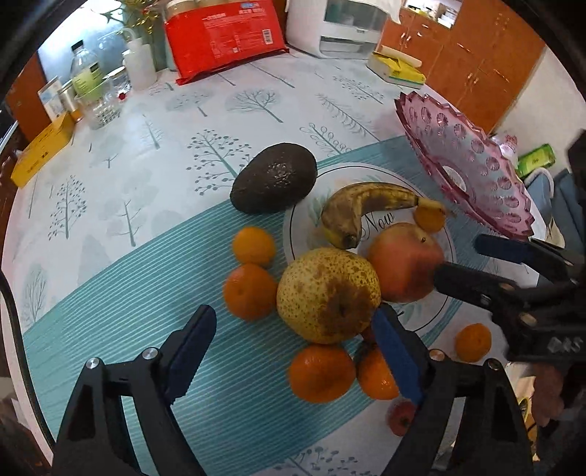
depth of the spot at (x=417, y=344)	7 centimetres
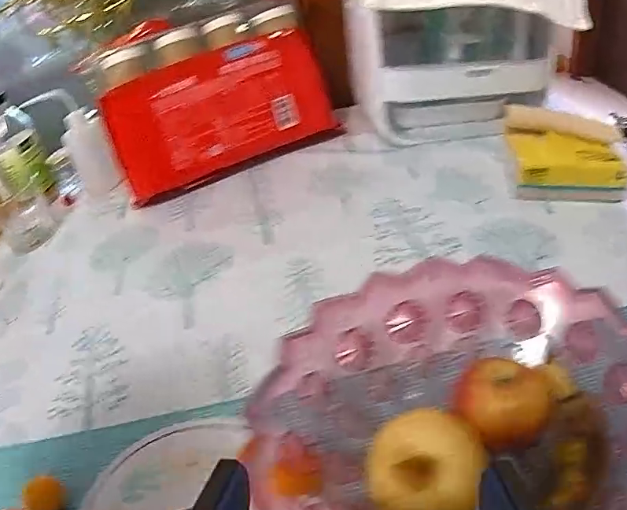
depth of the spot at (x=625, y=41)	239 centimetres
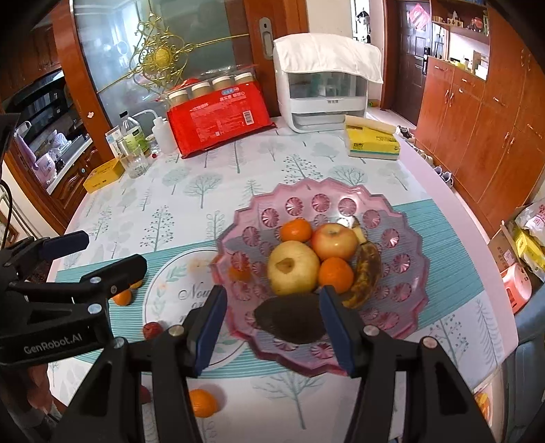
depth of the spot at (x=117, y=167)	58 centimetres
